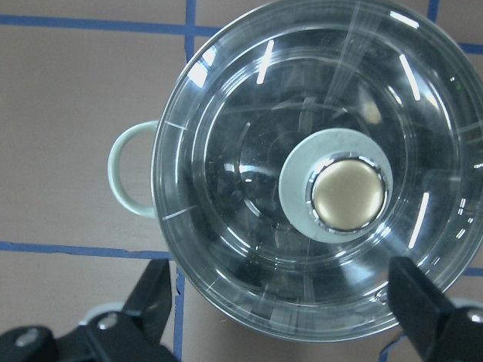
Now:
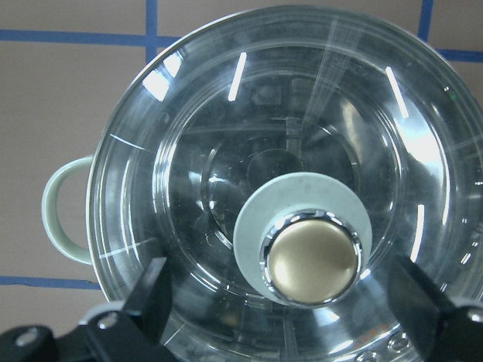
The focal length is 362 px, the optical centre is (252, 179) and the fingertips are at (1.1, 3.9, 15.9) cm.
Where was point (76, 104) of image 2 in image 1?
[120, 86]
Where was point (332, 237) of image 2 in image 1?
[364, 174]
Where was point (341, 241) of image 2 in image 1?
[371, 178]
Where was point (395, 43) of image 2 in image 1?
[412, 27]
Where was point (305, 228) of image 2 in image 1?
[342, 167]
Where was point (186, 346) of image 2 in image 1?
[221, 296]
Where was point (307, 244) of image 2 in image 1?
[344, 180]
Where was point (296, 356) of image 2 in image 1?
[313, 300]
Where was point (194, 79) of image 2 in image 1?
[231, 64]
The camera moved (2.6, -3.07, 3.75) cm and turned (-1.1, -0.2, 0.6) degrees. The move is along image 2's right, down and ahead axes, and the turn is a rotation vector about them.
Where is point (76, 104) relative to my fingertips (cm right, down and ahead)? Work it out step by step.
Match in image 1: (120, 86)
Lens distortion: small
With the camera's turn undone = (120, 86) rotated by (1.1, 0.2, -0.6) degrees = (120, 80)
Parallax in x = 120 − 76 = 44 px
Pixels from centre = 120 − 252 = -132 px
Depth = (focal length × move right − pixels from centre × move ahead) ÷ parallax = (362 × 2.6 − (-132) × 3.75) ÷ 44 = (941.2 − (-495)) ÷ 44 = 1436.2 ÷ 44 = 32.6 cm
Right of the camera = (x − centre x) × depth ÷ focal length = (76 − 252) × 32.6 ÷ 362 = -15.8 cm
Down from the camera = (y − centre y) × depth ÷ focal length = (104 − 179) × 32.6 ÷ 362 = -6.8 cm
From the fingertips = (right, down, depth) − fingertips = (-15.8, -6.8, 32.6) − (1.1, 3.9, 15.9) = (-16.9, -10.7, 16.7) cm
Between the fingers? no
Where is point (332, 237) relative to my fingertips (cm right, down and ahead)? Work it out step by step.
Match in image 1: (364, 174)
Lens distortion: small
With the camera's turn undone = (364, 174) rotated by (1.1, 0.2, -0.6) degrees = (365, 166)
Parallax in y = 166 − 237 = -71 px
Pixels from centre = 166 − 179 = -13 px
Depth = (focal length × move down − pixels from centre × move ahead) ÷ parallax = (362 × (-3.07) − (-13) × 3.75) ÷ (-71) = (-1111.34 − (-48.75)) ÷ (-71) = -1062.59 ÷ (-71) = 15.0 cm
Right of the camera = (x − centre x) × depth ÷ focal length = (332 − 252) × 15.0 ÷ 362 = 3.3 cm
Down from the camera = (y − centre y) × depth ÷ focal length = (237 − 179) × 15.0 ÷ 362 = 2.4 cm
From the fingertips = (right, down, depth) − fingertips = (3.3, 2.4, 15.0) − (1.1, 3.9, 15.9) = (2.2, -1.5, -0.9) cm
Between the fingers? maybe
